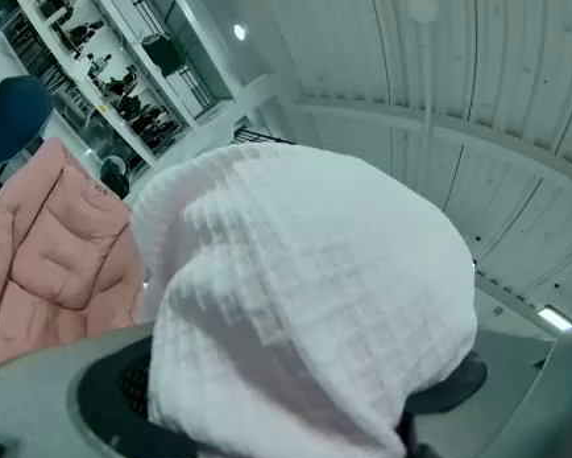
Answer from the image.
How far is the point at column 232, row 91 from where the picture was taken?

Approx. 1.3 m

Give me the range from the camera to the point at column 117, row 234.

Approx. 0.7 m

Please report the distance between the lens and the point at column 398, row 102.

Approx. 1.3 m

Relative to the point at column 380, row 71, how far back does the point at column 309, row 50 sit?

Approx. 0.3 m

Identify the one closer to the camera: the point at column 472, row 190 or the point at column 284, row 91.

The point at column 472, row 190

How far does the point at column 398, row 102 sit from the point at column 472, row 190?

Approx. 1.0 m

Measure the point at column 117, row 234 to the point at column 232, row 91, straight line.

Approx. 1.3 m

